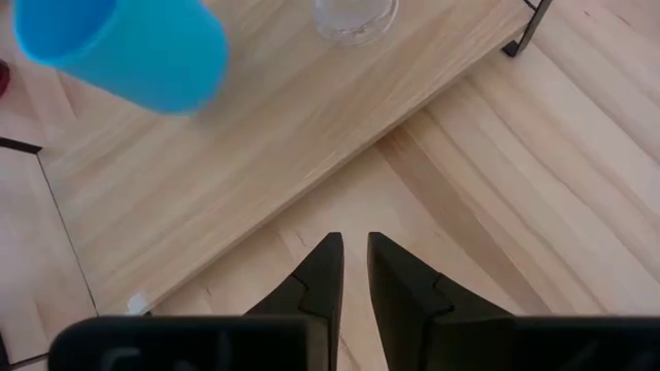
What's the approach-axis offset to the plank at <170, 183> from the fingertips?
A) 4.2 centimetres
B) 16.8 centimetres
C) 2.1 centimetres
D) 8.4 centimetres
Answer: B
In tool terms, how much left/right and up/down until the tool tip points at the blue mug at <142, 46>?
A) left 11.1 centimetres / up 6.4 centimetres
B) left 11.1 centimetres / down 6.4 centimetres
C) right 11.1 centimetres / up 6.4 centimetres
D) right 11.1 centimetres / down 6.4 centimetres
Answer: A
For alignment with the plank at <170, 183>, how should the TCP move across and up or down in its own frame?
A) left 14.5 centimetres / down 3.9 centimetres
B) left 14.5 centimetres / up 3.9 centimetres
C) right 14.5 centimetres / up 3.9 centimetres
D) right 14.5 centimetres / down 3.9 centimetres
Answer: A
